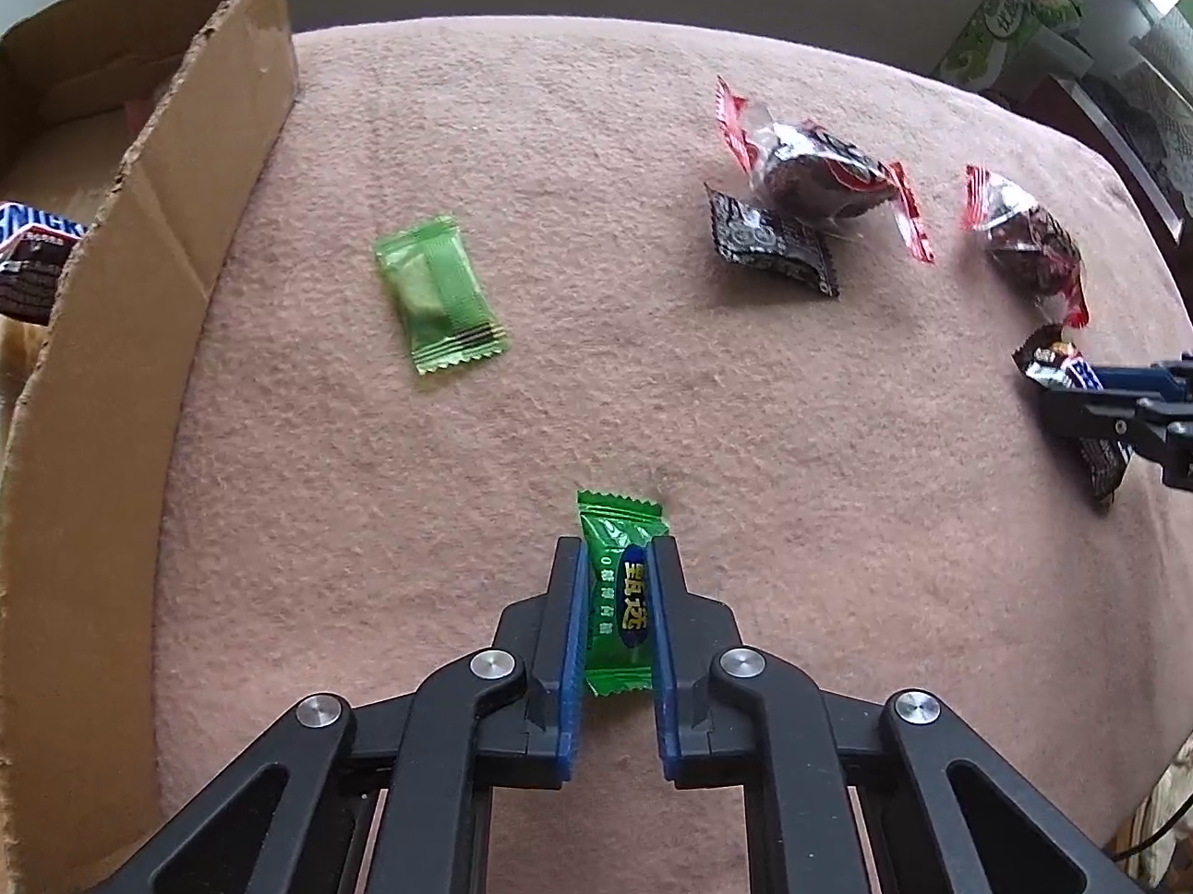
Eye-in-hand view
1. The green candy packet at <424, 263> is how far from the camera? I need it in centimeters.
14.2 cm
2. In this picture, how far from the camera is the cardboard box? I need it in centimeters.
8.5 cm
3. how wide would u say the green candy packet at <424, 263> is
I need it in centimeters.
2.2 cm
